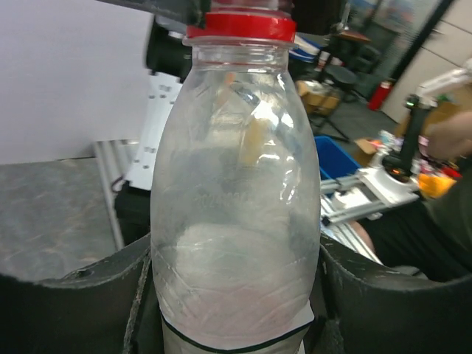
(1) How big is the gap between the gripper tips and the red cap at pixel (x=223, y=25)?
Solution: 9.7 centimeters
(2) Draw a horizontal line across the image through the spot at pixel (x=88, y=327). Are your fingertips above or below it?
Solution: above
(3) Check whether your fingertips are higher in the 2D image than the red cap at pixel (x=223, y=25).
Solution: no
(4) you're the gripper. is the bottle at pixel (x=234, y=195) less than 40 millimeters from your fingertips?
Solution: no
